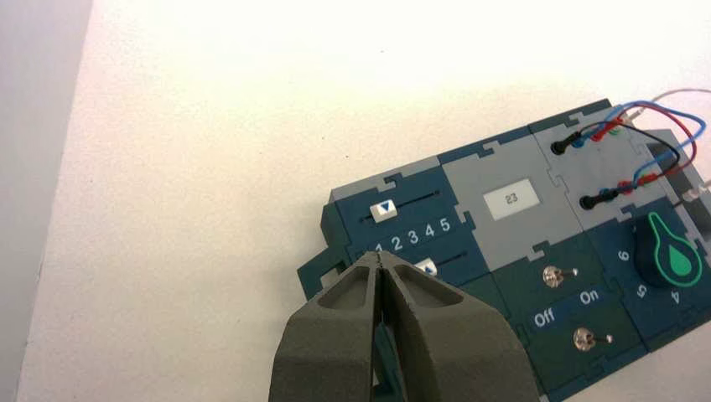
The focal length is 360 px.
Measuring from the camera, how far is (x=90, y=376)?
0.317 metres

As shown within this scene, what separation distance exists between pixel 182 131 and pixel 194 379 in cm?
24.8

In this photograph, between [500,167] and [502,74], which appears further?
[502,74]

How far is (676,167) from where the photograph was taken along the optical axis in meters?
0.346

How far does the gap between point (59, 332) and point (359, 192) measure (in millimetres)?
297

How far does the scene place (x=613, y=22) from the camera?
50.7 cm

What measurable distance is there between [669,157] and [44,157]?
0.620 meters

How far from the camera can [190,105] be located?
396 mm

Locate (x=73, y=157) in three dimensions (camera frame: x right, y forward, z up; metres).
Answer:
(-0.286, 0.366, 0.048)

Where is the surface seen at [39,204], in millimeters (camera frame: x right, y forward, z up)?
(-306, 350, -1)

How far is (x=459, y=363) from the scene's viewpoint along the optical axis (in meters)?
0.070

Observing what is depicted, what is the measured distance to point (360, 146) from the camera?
409 millimetres

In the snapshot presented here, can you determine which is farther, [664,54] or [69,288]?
[664,54]

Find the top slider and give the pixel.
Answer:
(383,210)

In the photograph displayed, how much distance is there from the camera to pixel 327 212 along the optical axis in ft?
0.974

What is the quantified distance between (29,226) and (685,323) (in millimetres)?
598

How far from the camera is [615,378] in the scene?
0.374 metres

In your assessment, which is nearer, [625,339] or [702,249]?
[625,339]
